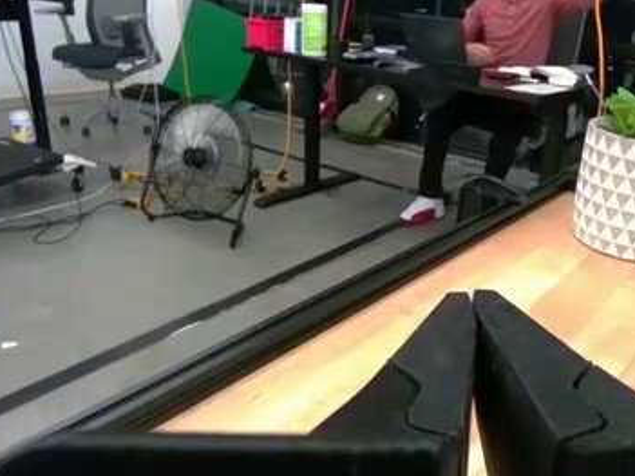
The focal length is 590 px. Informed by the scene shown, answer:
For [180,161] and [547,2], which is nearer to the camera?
[547,2]

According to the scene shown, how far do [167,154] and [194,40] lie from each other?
1.33 meters

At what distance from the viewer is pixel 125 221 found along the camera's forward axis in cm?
275.5

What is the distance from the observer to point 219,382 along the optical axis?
1.257 feet

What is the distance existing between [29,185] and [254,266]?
144.6cm

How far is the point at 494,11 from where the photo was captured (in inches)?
87.58

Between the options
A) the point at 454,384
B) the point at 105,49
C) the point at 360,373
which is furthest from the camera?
the point at 105,49

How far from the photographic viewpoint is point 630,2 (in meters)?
2.93

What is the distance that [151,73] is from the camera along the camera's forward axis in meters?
3.85

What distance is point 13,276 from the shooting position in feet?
7.52

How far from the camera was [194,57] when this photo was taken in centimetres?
369.8

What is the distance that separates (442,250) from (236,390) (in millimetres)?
259

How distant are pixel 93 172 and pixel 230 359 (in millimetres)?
3182

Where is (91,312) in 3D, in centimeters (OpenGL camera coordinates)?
(-71.9, -23.9, -206.3)

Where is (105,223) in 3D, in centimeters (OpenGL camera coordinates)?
(-90.6, 6.7, -275.2)

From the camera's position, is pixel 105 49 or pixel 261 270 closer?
pixel 261 270

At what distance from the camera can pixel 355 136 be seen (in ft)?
11.55

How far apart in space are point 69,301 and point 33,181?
4.240 ft

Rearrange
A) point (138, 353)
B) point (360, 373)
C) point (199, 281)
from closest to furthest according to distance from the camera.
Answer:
point (360, 373)
point (138, 353)
point (199, 281)

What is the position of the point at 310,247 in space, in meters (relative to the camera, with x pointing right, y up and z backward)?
(-0.020, -0.037, -2.532)

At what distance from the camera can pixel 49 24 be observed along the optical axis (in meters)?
3.83

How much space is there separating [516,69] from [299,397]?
6.831 feet

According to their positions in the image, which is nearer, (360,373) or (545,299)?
(360,373)
